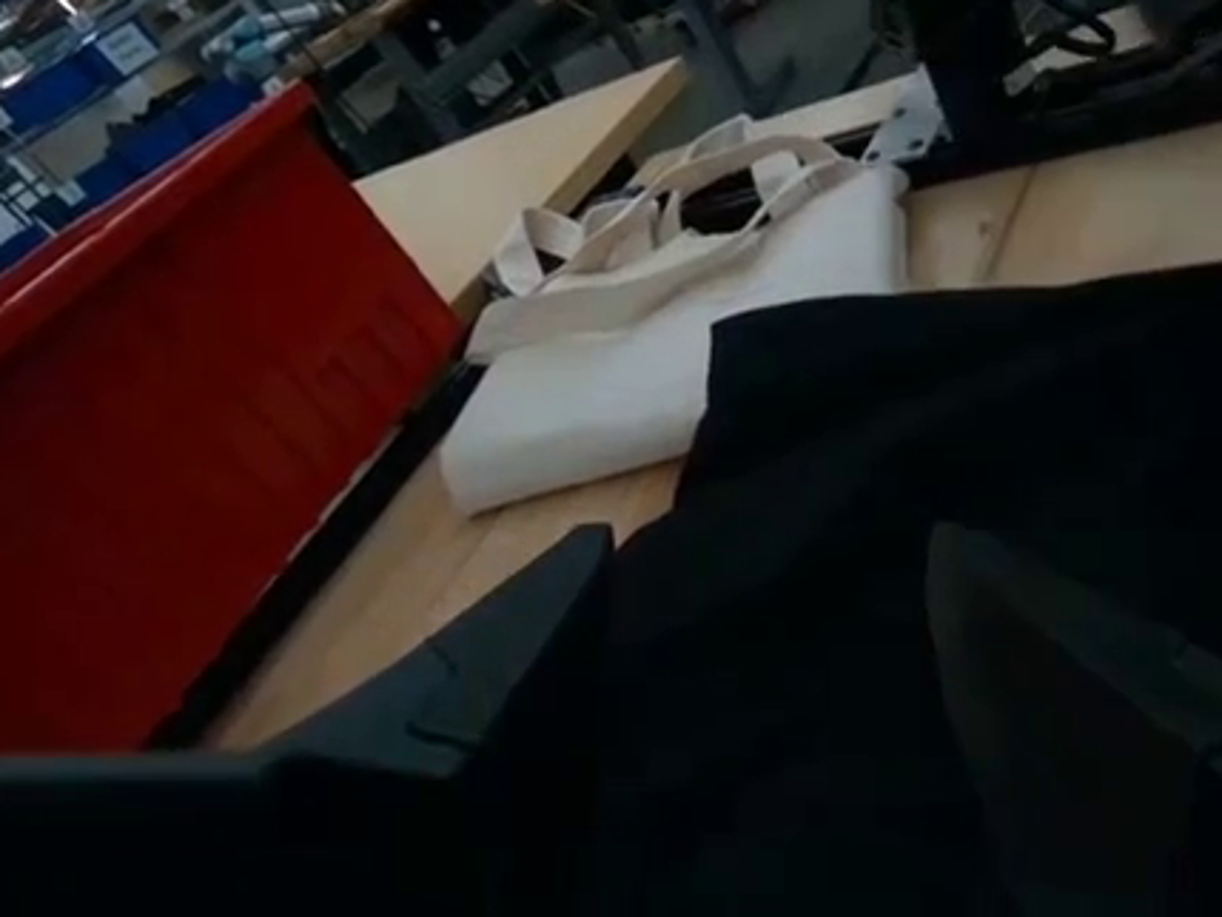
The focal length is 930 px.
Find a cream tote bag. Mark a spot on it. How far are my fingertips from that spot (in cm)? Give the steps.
Where the fingertips would meet: pixel (784, 573), depth ≈ 11.0 cm
Cream tote bag: pixel (593, 346), depth ≈ 58.9 cm
Ahead = object depth - fingertip depth = 58.9 - 11.0 = 47.9 cm
Right of the fingertips ≈ -7.7 cm
Down from the fingertips ≈ -6.1 cm
Total distance = sqrt(ahead^2 + right^2 + down^2) = sqrt(47.9^2 + (-7.7)^2 + (-6.1)^2) = 48.9 cm
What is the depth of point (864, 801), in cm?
28.9
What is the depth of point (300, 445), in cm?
57.7
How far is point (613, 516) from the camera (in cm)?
49.5
